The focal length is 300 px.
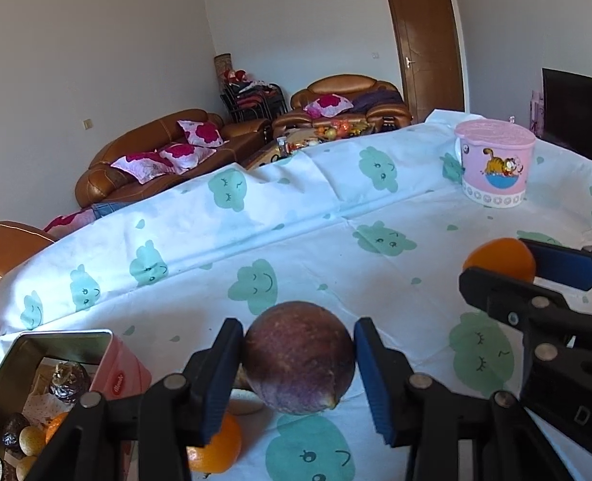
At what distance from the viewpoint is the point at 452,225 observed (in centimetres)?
26.8

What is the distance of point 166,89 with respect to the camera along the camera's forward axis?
285.1cm

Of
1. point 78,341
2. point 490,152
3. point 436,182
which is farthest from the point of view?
point 436,182

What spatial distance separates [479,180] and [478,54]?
383.6cm

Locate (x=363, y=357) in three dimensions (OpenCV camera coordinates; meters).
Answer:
(0.024, 0.042, 0.098)

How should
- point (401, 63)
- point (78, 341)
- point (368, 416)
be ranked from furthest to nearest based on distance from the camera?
point (401, 63), point (78, 341), point (368, 416)

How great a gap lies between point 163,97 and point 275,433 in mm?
3541

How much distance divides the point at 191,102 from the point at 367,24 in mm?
2547

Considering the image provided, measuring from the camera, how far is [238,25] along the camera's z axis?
3395mm

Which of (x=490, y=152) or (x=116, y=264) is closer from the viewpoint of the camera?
(x=490, y=152)

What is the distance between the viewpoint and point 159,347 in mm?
206

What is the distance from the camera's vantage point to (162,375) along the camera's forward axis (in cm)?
18.1

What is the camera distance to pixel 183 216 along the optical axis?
30.4 cm

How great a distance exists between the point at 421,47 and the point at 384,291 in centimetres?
422.2

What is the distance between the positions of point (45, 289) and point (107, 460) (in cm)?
33.9

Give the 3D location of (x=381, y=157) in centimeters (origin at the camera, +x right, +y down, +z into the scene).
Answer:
(10.4, -10.2, 33.7)

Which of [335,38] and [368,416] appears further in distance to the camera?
[335,38]

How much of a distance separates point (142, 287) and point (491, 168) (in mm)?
393

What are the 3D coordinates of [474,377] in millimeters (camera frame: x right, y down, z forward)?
(104, 79, 135)

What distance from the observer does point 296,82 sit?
370.4 cm

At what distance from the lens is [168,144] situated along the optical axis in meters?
2.50

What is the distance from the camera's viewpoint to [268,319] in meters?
0.11

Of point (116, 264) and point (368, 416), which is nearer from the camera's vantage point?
point (368, 416)
